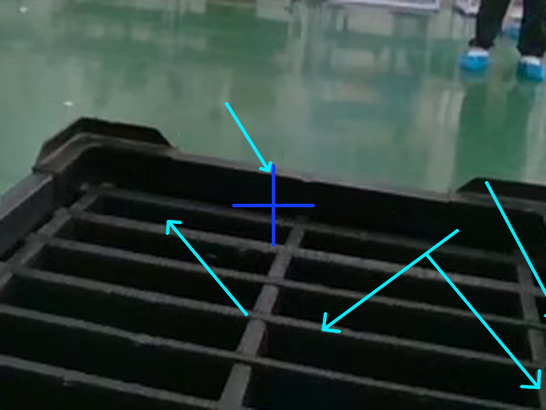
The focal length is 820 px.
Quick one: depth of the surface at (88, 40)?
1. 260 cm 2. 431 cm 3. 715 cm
2.
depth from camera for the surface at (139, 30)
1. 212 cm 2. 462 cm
2.
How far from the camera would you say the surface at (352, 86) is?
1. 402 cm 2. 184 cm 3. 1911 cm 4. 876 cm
1.
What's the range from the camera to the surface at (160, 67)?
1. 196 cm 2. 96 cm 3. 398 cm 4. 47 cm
3.
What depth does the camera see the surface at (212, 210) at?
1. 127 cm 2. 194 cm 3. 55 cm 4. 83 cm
3.
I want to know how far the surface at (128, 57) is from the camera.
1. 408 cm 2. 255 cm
1.
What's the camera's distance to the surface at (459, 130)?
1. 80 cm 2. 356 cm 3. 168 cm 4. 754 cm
2.
